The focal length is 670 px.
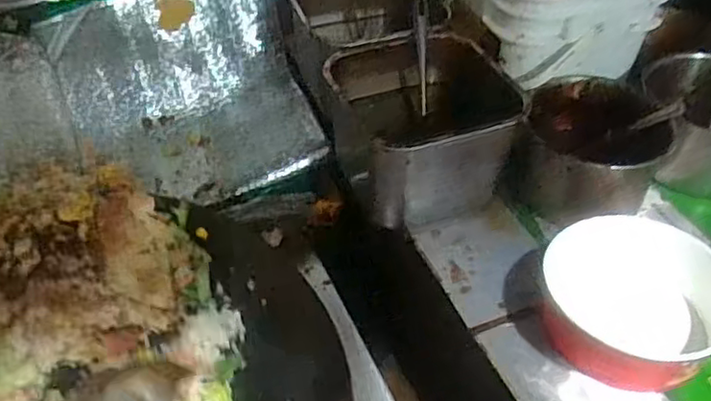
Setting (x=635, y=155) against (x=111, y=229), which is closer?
(x=111, y=229)

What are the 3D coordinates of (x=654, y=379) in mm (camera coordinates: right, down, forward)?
(247, 148, 548)

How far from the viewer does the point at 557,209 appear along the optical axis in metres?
0.694

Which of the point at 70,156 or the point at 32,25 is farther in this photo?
the point at 32,25

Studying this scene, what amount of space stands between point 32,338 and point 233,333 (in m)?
0.163

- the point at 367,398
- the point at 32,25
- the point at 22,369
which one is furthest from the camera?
the point at 32,25

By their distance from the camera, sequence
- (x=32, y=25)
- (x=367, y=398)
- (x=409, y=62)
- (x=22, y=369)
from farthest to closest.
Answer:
(x=32, y=25), (x=409, y=62), (x=367, y=398), (x=22, y=369)

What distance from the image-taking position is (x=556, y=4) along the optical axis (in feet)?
2.236

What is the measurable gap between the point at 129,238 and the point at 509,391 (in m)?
0.345

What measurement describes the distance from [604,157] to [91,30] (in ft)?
2.156

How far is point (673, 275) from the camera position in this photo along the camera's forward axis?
2.097 feet

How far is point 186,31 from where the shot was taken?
35.83 inches

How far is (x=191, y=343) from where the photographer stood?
22.74 inches

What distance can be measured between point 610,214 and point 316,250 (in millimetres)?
348

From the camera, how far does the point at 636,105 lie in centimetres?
70.7

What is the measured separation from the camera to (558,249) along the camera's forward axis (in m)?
0.764

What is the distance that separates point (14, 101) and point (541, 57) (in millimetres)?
675

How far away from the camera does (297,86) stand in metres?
0.923

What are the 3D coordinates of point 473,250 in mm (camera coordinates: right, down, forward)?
(121, 52, 684)

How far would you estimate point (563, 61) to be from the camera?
2.364ft

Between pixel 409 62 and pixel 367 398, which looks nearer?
pixel 367 398

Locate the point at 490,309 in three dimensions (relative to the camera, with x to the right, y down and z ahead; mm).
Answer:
(128, 103, 630)

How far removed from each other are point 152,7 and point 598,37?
1.843 ft
